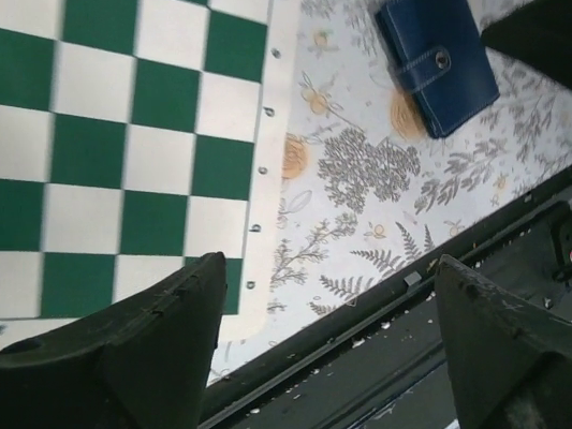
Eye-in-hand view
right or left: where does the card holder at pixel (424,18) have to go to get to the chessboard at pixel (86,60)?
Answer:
Left.
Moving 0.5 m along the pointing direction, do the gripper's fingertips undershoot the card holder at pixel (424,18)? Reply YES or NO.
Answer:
NO.
